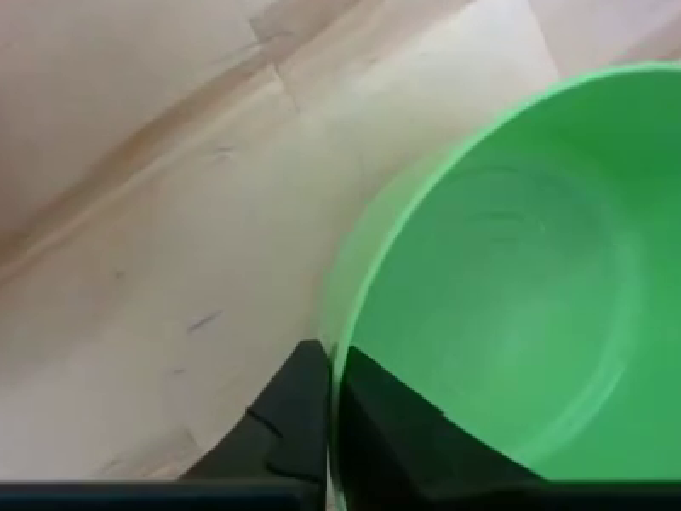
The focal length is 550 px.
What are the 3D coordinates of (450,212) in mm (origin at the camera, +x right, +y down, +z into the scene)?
(27, -11, 142)

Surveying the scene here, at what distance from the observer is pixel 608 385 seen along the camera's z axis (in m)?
0.167

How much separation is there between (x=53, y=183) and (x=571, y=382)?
14.8 centimetres

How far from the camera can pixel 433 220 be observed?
5.53 inches

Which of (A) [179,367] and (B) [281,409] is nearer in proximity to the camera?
(B) [281,409]

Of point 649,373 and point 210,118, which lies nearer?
point 210,118

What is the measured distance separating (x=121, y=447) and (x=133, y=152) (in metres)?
0.072

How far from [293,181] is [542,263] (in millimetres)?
74

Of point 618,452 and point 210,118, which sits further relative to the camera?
point 618,452

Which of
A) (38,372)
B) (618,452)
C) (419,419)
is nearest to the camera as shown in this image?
(419,419)

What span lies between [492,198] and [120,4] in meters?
0.099

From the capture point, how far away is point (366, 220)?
0.132 m

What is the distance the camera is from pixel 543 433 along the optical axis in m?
0.165

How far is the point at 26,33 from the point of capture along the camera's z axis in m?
0.105

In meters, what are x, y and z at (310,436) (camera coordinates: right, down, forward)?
(-0.004, 0.023, 0.068)

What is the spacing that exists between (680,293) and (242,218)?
12.1 cm

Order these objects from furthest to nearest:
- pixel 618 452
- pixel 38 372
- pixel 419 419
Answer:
pixel 618 452
pixel 38 372
pixel 419 419

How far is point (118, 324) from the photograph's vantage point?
123 millimetres

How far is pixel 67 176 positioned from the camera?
4.44 inches

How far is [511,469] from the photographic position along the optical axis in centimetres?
6.3

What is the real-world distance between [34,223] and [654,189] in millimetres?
152

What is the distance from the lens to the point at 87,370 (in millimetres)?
123

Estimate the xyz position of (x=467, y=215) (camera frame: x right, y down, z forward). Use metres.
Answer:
(0.032, -0.010, 0.145)
